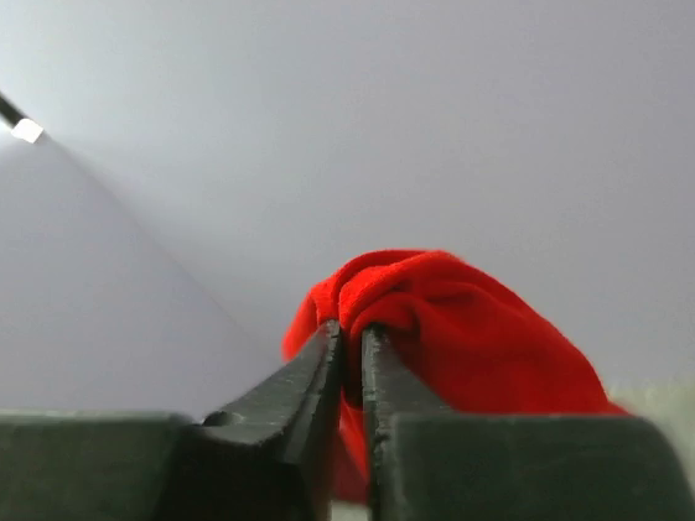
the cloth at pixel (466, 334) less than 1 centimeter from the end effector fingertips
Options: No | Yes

No

